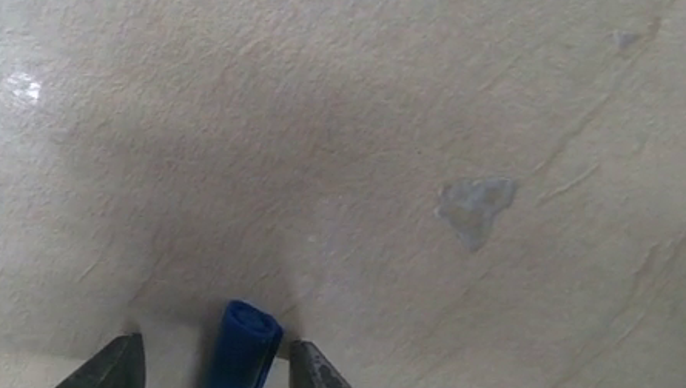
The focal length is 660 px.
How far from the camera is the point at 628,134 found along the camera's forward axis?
5.66 inches

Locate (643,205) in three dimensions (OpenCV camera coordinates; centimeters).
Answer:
(6.4, 0.3, 15.3)

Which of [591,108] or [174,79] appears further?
[591,108]

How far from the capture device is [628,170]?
148mm

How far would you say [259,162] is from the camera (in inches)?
5.08

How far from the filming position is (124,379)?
11.5 centimetres

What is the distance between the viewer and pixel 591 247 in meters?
0.15

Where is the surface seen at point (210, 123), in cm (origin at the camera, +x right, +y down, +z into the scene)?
(-2.5, -1.3, 12.4)

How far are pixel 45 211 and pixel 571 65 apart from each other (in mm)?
105

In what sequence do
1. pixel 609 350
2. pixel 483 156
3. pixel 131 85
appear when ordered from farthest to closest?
pixel 609 350 → pixel 483 156 → pixel 131 85

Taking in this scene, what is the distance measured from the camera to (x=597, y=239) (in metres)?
0.15

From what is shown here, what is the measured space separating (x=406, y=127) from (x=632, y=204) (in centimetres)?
5.6

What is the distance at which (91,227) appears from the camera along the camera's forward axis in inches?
5.01

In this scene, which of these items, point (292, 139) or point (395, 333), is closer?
point (292, 139)

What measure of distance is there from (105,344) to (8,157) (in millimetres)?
47

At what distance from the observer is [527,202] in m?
0.15

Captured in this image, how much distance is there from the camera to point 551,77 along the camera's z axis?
13.4cm

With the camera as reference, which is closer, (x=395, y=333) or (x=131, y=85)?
(x=131, y=85)

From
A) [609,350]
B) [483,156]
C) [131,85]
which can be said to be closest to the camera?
[131,85]

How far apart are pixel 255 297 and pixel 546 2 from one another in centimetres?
8.1

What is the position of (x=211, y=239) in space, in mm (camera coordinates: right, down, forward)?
(-27, 9, 134)

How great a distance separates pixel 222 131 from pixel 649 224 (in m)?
0.10

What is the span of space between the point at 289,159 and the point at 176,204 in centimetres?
2.4
